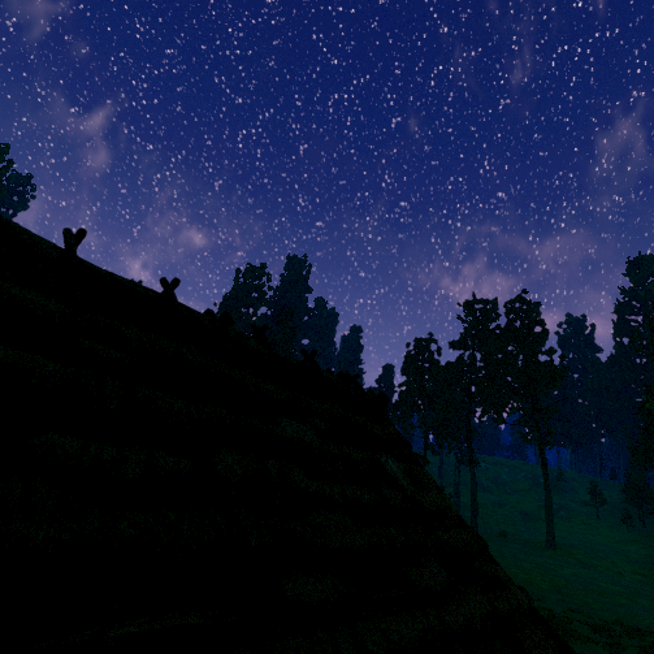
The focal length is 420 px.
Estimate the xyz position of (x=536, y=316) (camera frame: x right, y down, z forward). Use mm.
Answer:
(33289, -2036, 71037)

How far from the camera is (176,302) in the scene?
6592 millimetres

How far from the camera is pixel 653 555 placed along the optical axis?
62.5 m

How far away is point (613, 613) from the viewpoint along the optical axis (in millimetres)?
32403

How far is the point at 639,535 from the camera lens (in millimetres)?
70913

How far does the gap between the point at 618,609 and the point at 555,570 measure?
11.6 meters

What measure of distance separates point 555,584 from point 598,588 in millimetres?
4492

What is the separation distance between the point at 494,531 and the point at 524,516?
47.6 feet

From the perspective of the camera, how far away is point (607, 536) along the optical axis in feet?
231

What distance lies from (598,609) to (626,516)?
48.7m

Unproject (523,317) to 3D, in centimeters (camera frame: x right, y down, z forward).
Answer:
(3133, -183, 7118)

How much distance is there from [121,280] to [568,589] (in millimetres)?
43617

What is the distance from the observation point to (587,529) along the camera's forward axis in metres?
74.4

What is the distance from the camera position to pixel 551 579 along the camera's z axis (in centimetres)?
3946

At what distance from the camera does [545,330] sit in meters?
66.9

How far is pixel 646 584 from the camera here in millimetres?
50701

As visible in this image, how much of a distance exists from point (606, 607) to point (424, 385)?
41.6m

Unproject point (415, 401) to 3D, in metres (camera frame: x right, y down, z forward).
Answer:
(14.36, 12.34, 73.59)
